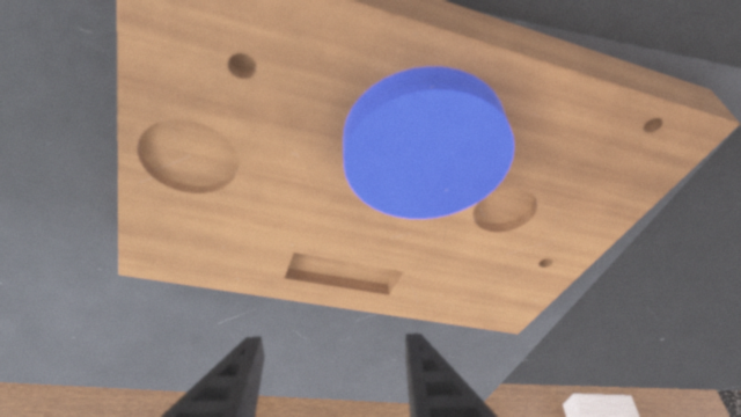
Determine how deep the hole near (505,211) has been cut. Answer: 0.4 centimetres
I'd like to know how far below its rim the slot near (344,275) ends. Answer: 0.5 centimetres
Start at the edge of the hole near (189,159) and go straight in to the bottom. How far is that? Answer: 0.3 centimetres
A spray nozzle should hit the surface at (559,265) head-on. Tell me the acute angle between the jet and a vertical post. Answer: 0 degrees
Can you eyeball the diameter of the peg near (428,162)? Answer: 5.0 centimetres
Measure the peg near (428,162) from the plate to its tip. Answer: 1.1 centimetres
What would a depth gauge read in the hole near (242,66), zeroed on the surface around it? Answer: 0.4 centimetres
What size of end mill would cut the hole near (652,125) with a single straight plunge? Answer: 0.6 centimetres
